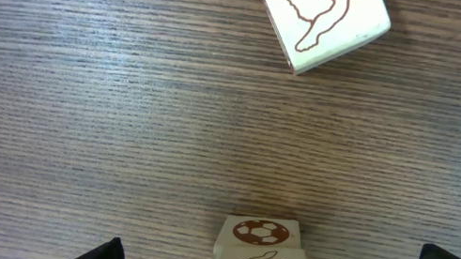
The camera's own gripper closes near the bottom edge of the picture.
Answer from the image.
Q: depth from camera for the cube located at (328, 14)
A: 8.9 cm
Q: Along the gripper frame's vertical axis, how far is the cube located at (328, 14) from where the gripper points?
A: up 6.9 cm
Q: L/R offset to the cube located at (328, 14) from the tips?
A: right 1.7 cm
